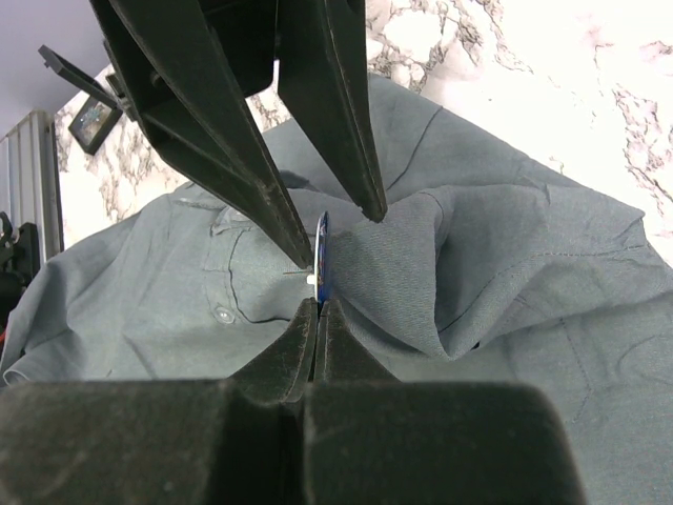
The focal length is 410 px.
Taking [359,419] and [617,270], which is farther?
[617,270]

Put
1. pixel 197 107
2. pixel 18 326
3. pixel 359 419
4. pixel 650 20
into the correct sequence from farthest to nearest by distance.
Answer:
pixel 18 326 → pixel 650 20 → pixel 197 107 → pixel 359 419

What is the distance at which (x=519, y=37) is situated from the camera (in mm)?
297

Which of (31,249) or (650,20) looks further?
(31,249)

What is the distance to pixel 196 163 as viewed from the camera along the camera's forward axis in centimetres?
16.4

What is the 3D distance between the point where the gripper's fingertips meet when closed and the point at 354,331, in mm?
40

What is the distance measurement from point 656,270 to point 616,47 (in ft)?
0.49

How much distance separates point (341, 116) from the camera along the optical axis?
0.486ft

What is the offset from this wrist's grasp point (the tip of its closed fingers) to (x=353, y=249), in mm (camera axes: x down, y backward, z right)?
(-22, -32, 12)

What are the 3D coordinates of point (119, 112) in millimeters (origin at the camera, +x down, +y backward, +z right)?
(-174, -500, -269)

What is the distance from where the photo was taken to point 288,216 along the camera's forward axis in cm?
14.2

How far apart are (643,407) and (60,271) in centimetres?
49.7

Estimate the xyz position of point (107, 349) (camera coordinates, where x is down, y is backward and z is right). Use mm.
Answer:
(88, -381, -215)

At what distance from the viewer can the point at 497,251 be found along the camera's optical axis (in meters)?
0.22

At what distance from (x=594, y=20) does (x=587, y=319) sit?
202 millimetres

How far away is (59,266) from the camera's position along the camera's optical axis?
0.42 m

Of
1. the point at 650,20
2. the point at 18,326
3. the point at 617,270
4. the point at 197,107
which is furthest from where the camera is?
the point at 18,326

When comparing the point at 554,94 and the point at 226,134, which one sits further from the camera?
the point at 554,94

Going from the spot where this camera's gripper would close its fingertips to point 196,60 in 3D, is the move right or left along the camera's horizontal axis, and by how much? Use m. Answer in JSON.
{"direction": "left", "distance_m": 0.033}

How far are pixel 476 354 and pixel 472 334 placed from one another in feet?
0.26

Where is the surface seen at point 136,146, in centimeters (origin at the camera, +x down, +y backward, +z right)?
(-12.4, -47.3, -23.4)

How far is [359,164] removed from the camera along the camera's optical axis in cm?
15.5

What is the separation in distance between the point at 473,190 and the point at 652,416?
0.15m

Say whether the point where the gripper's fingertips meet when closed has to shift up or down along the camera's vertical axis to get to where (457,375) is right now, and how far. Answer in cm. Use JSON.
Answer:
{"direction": "down", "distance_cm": 5.6}

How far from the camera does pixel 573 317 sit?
9.37 inches

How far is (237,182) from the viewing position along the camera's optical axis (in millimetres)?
158

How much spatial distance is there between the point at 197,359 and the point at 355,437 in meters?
0.34
